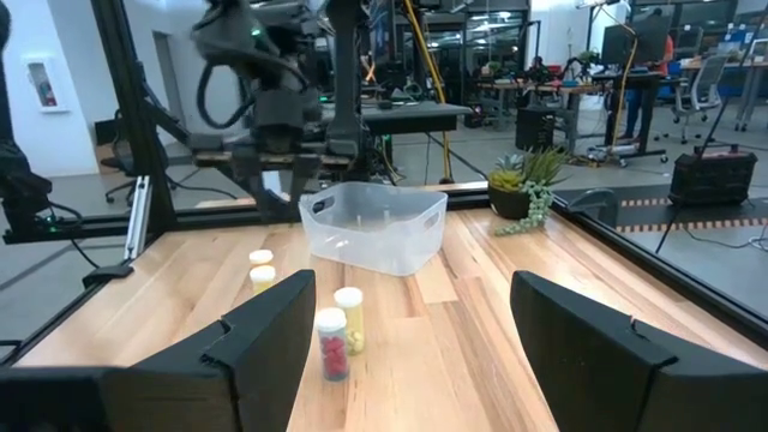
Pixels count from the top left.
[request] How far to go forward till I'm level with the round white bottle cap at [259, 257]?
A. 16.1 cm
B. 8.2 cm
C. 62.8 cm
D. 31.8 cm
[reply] D.
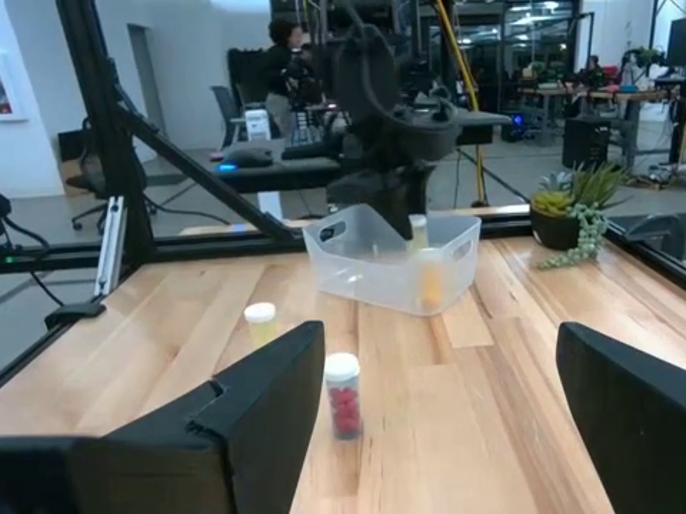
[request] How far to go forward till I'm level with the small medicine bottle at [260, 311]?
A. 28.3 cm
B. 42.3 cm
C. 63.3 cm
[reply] A.
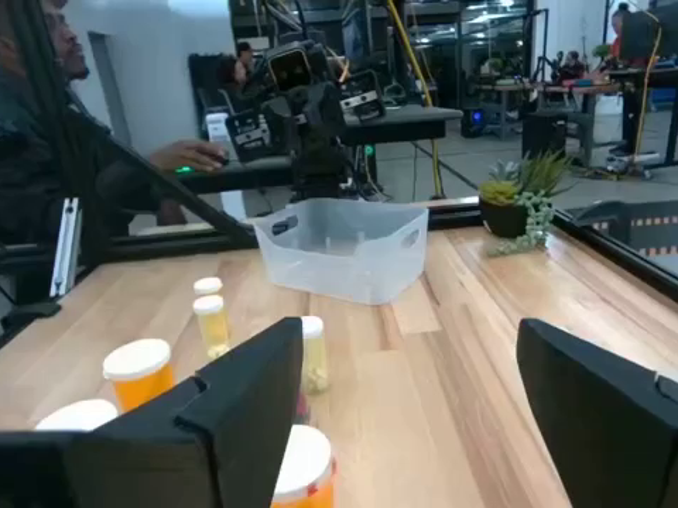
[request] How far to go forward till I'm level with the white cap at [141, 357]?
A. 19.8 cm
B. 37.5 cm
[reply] A.
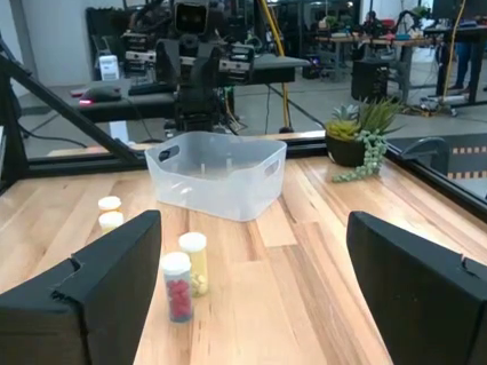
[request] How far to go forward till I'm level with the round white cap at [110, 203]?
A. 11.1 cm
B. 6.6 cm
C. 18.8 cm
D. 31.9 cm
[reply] D.
